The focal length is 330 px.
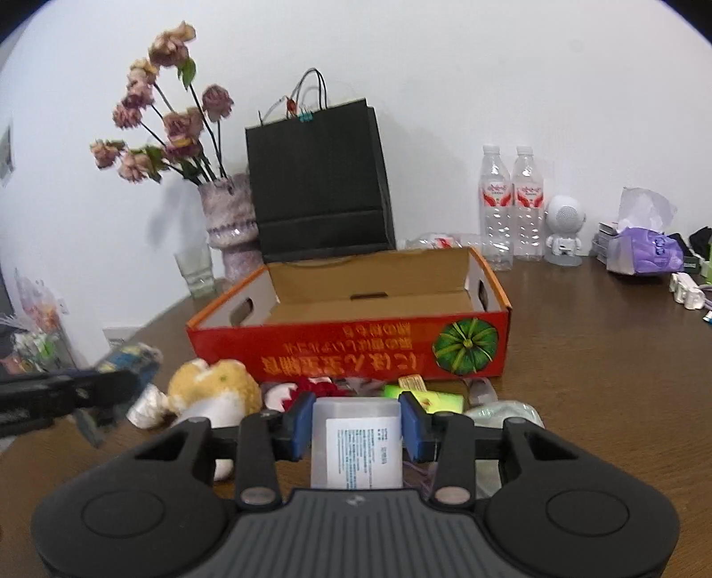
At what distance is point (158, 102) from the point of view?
639 mm

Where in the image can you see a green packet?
(427, 398)

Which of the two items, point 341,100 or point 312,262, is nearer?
point 312,262

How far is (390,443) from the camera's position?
0.374 ft

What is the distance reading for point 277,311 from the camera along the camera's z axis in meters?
0.53

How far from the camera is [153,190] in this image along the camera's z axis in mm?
775

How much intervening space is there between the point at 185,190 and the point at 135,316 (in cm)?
55.5

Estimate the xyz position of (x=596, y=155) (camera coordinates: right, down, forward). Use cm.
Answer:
(49.5, -33.9, 48.2)

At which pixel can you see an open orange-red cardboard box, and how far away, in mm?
(347, 351), 315 mm

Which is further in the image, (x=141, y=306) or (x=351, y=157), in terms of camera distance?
(x=141, y=306)

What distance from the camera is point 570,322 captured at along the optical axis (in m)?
0.36

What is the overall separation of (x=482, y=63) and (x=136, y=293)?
47.08 inches

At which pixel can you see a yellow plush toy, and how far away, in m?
(214, 387), 0.257 m

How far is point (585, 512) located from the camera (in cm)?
4.2

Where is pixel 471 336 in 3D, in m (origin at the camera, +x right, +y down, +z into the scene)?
(0.103, 0.014, 0.284)

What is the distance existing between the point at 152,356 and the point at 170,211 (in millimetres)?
797

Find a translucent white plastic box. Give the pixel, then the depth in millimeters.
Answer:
(356, 449), 113 millimeters

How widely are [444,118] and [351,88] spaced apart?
199 millimetres

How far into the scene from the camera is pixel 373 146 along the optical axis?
507mm

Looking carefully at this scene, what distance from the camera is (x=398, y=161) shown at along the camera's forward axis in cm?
61.1
